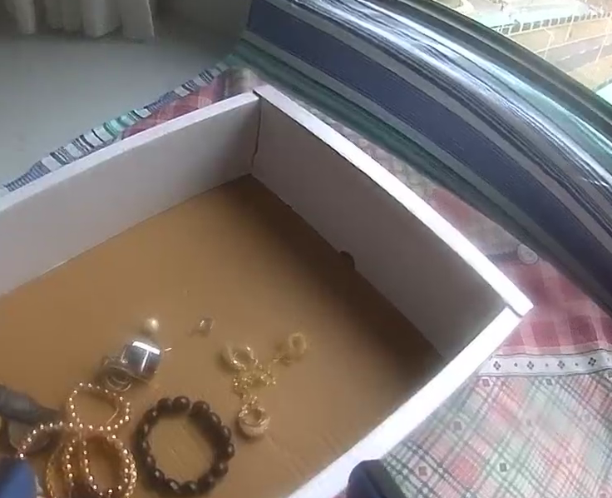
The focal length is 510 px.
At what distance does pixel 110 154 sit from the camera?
0.387 meters

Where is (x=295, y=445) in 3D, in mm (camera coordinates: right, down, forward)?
(-4, 141, 352)

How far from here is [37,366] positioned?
35.3 centimetres

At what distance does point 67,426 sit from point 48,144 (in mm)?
371

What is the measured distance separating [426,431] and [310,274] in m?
0.169

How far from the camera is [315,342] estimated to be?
41.2 cm

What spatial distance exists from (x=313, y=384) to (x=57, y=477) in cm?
20.4

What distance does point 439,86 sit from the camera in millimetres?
538

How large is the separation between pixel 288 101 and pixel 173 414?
0.960 ft

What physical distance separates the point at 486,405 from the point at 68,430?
33.6 cm

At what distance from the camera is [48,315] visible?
1.264ft

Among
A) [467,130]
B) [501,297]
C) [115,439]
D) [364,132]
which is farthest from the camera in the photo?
[364,132]

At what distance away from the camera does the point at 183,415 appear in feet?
1.155

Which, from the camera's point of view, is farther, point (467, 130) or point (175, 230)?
point (467, 130)

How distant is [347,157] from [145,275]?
200 millimetres

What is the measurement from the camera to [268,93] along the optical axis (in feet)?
1.529

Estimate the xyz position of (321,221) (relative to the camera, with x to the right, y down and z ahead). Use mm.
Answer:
(15, -26, 478)

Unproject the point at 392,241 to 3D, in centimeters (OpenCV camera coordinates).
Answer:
(7.1, -0.8, 41.9)

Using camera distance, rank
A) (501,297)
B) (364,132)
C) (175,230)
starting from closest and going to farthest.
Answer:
(501,297) → (175,230) → (364,132)

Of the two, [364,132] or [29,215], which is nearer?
[29,215]

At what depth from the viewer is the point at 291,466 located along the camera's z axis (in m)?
0.342

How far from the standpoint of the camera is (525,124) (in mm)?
495

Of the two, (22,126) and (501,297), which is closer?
(501,297)
